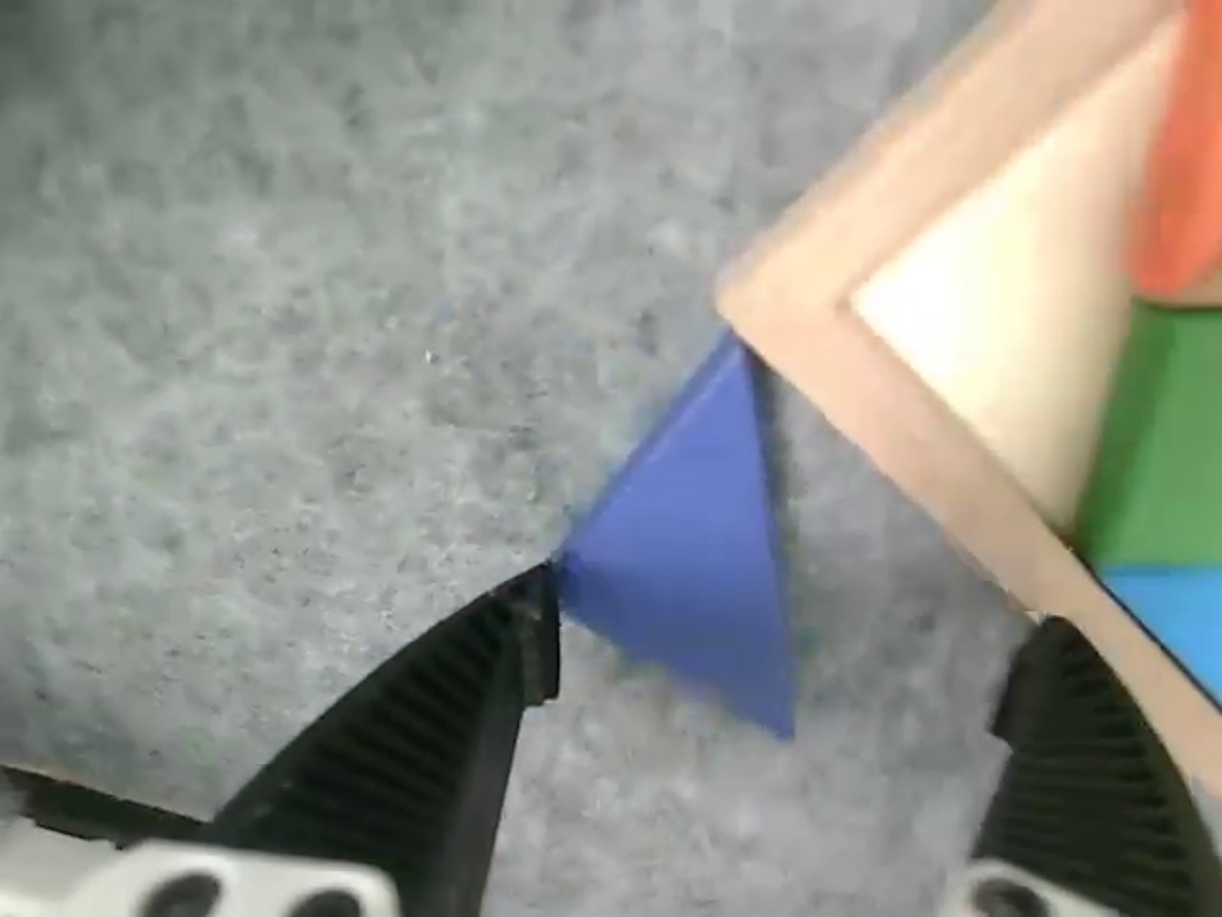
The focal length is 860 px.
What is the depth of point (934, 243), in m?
0.104
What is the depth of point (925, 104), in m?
0.092
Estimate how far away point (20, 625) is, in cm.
14.5
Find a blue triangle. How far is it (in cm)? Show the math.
Position in the image: (699, 547)
Edges: (562, 556), (776, 532)
Size in pixels = √((776 - 562)² + (556 - 532)²) = 215 px
True size ≈ 3.1 cm
Distance = focal length × true size / size in pixels = 860 × 3.1 / 215 = 12.4 cm
